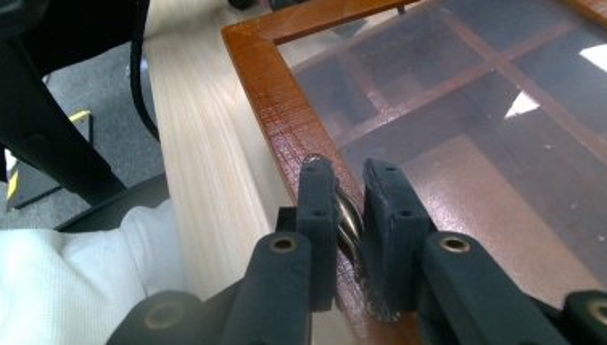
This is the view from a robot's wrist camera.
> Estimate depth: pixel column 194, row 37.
About 358mm.
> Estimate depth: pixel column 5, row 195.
About 1384mm.
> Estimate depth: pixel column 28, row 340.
About 262mm.
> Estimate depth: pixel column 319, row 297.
About 83mm.
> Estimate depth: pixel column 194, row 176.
About 269mm.
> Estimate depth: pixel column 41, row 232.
About 329mm.
